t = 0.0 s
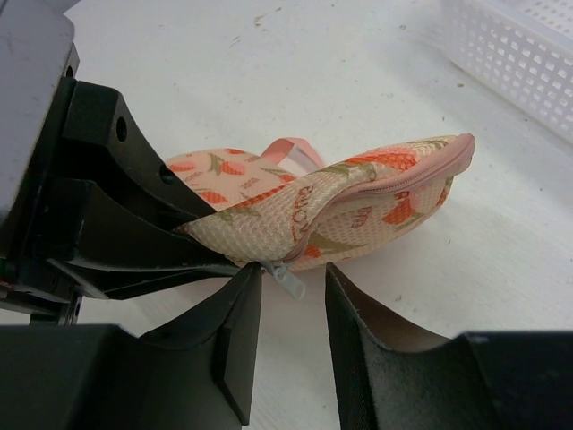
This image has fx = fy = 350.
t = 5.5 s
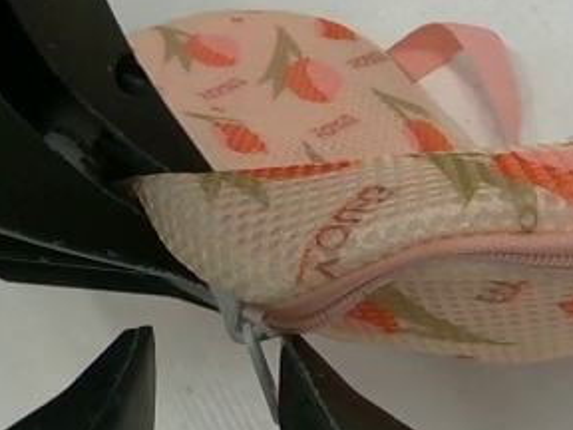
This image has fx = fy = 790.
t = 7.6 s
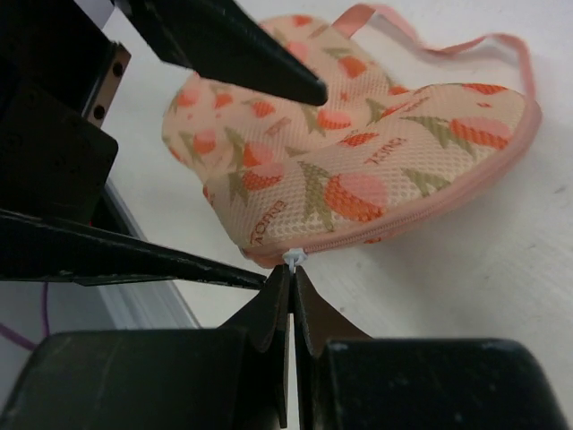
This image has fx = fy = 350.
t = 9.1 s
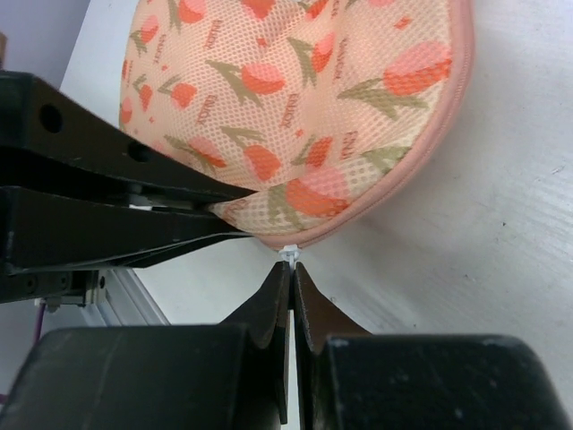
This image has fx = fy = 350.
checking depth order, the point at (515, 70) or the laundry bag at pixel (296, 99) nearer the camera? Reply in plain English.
The point at (515, 70), it seems.

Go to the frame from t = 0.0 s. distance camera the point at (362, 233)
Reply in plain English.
17.1 cm, roughly.

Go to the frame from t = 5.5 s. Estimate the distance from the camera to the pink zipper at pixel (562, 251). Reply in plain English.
It's 13.2 cm away.

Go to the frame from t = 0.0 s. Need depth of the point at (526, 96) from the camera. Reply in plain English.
30.5 cm.

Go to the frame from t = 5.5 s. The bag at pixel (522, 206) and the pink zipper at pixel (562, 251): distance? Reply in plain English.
The distance is about 1.0 cm.

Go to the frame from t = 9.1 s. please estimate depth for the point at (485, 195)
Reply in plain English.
16.8 cm, roughly.

